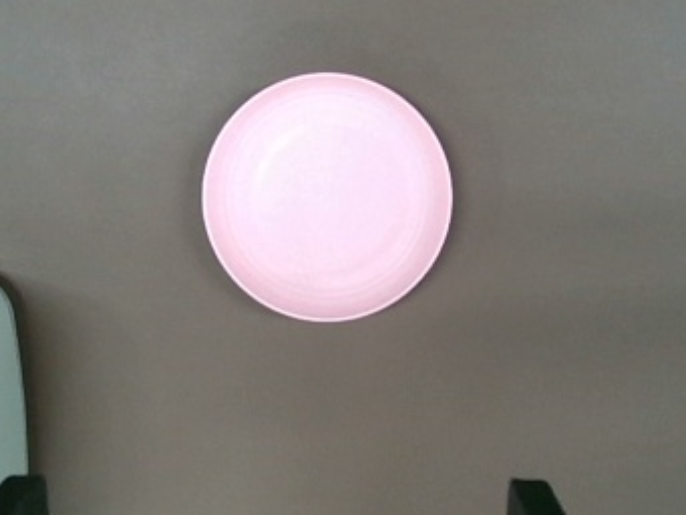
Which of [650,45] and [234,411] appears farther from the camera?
[234,411]

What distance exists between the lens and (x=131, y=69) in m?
0.62

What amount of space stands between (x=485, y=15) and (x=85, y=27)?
321 millimetres

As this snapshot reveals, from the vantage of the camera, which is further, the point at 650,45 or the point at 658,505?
the point at 658,505

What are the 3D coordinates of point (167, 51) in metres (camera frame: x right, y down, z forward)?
(-0.141, -0.167, 0.620)

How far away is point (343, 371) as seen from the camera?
0.66 meters

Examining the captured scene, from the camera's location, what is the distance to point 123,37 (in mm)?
619

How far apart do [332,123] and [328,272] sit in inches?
4.78

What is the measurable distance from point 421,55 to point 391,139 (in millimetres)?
71

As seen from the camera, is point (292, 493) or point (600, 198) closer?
point (600, 198)

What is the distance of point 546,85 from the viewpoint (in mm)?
621

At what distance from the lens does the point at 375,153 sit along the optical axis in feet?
2.06

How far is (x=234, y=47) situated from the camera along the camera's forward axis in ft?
2.03

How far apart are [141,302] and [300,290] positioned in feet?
0.45

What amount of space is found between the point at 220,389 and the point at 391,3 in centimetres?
34.9

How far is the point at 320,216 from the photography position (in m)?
0.64

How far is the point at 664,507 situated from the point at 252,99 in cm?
49.1

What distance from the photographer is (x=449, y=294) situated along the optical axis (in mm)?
652

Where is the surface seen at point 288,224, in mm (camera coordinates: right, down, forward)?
(-45, -28, 638)

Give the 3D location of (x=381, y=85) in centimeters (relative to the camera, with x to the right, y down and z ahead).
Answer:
(3.0, -13.5, 60.9)

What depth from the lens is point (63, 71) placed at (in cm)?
62.4
